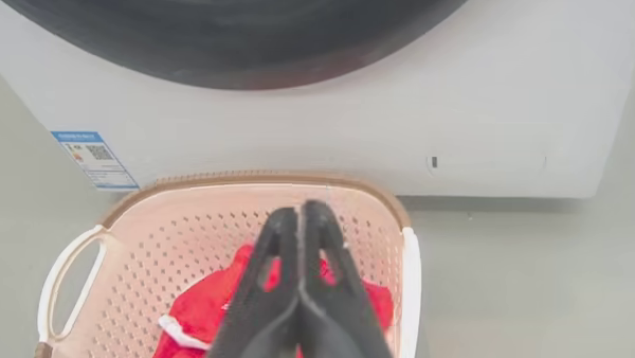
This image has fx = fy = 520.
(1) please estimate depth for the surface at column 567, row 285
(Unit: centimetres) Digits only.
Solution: 48.6
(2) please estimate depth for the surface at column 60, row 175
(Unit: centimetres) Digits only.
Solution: 65.6
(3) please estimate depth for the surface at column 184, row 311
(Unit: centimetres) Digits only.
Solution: 48.0
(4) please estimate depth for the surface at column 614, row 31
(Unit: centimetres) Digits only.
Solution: 37.6
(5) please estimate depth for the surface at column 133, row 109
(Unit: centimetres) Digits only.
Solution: 48.3
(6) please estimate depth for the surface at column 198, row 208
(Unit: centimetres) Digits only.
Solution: 47.2
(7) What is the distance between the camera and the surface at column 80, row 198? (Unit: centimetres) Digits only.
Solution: 62.7
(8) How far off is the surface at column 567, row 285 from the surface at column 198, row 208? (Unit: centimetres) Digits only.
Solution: 34.4
